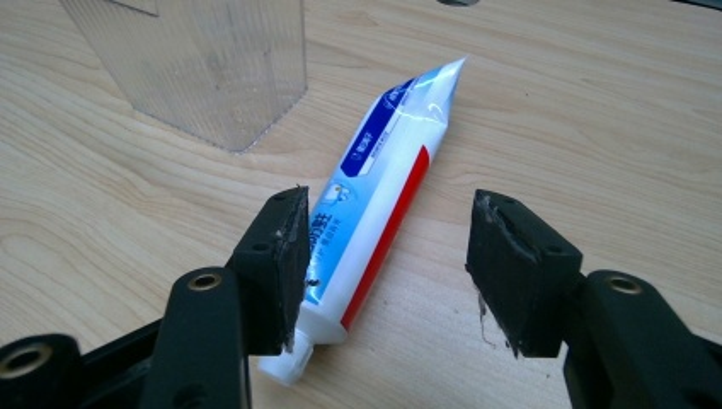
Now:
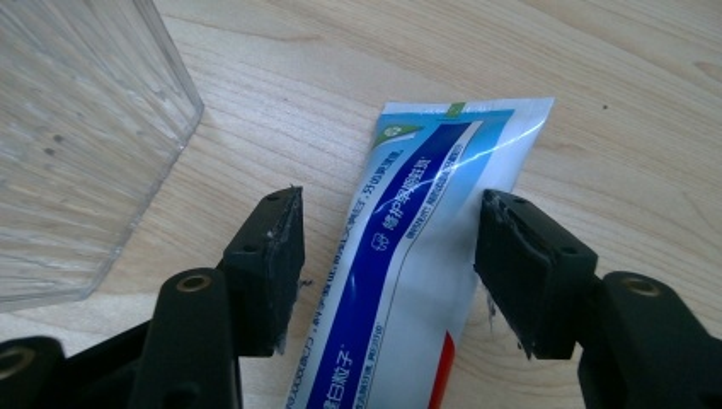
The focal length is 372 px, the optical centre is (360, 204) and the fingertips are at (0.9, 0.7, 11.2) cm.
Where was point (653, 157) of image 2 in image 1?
[559, 115]
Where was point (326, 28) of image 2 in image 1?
[370, 62]
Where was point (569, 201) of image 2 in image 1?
[506, 131]
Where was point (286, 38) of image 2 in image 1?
[350, 66]
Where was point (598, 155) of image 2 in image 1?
[524, 113]
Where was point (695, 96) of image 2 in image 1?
[583, 92]
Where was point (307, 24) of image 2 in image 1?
[361, 61]
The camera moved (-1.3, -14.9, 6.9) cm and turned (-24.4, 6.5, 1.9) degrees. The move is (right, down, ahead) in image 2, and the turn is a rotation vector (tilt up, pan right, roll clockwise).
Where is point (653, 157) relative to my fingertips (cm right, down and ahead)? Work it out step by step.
In image 1: (559, 115)
Lens distortion: small
Without the rotation = (559, 115) rotated by (24.4, -6.5, -1.9) degrees = (538, -80)
Shift in y = -80 - 157 = -237 px
Pixels from centre = -80 - 204 = -284 px
Depth = (focal length * move down - pixels from centre * move ahead) / shift = (372 * (-14.9) - (-284) * 6.9) / (-237) = (-5542.8 - (-1959.6)) / (-237) = -3583.2 / (-237) = 15.1 cm
Right of the camera = (x - centre x) * depth / focal length = (653 - 360) * 15.1 / 372 = 11.9 cm
Down from the camera = (y - centre y) * depth / focal length = (157 - 204) * 15.1 / 372 = -1.9 cm
Offset = (right, down, depth) - fingertips = (11.9, -1.9, 15.1) - (0.9, 0.7, 11.2) = (11.0, -2.6, 3.9) cm
Is that point where the fingertips would close? no
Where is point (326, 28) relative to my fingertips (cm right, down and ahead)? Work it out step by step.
In image 1: (370, 62)
Lens distortion: small
Without the rotation = (370, 62) rotated by (24.4, -6.5, -1.9) degrees = (314, -173)
Shift in y = -173 - 28 = -201 px
Pixels from centre = -173 - 204 = -377 px
Depth = (focal length * move down - pixels from centre * move ahead) / shift = (372 * (-14.9) - (-377) * 6.9) / (-201) = (-5542.8 - (-2601.3)) / (-201) = -2941.5 / (-201) = 14.6 cm
Right of the camera = (x - centre x) * depth / focal length = (326 - 360) * 14.6 / 372 = -1.3 cm
Down from the camera = (y - centre y) * depth / focal length = (28 - 204) * 14.6 / 372 = -6.9 cm
Offset = (right, down, depth) - fingertips = (-1.3, -6.9, 14.6) - (0.9, 0.7, 11.2) = (-2.2, -7.6, 3.4) cm
Is that point where the fingertips would close? no
